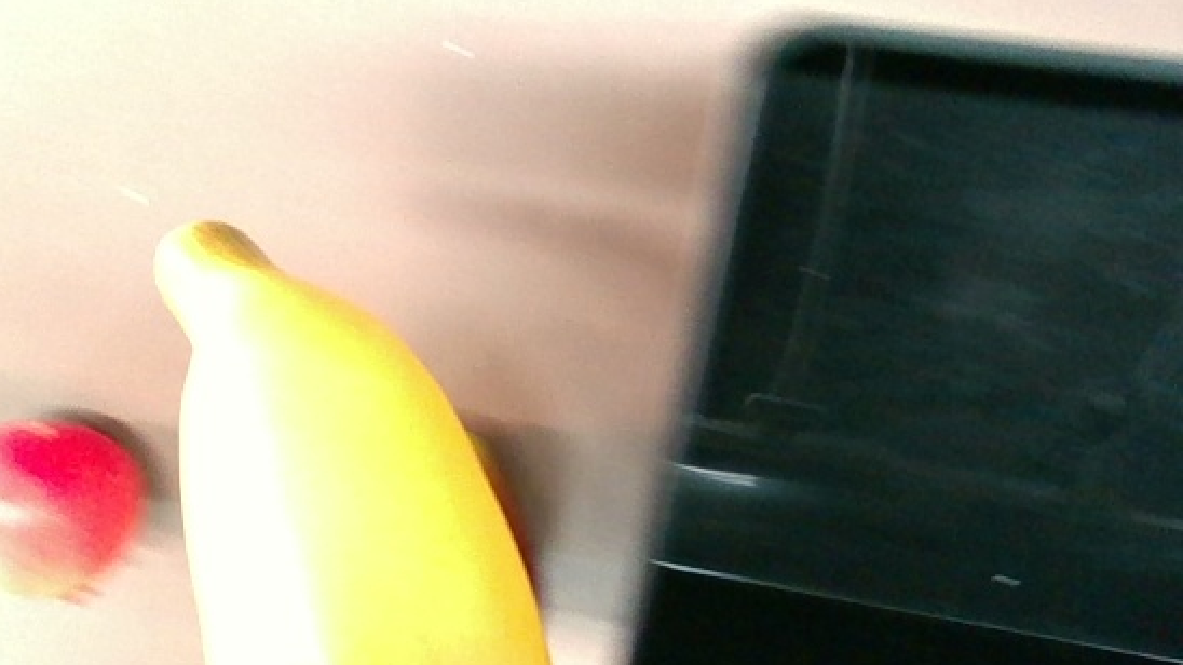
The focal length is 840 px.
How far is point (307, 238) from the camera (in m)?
0.326
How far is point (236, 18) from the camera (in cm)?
29.3
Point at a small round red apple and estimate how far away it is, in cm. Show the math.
Location: (39, 501)
Edges: (29, 595), (45, 421)
Size in the image = √((45 - 29)² + (595 - 421)²) = 175 px
Actual size ≈ 7.5 cm
Depth = focal length · actual size / size in the image = 840 · 7.5 / 175 = 36.0 cm
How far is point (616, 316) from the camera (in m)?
0.317
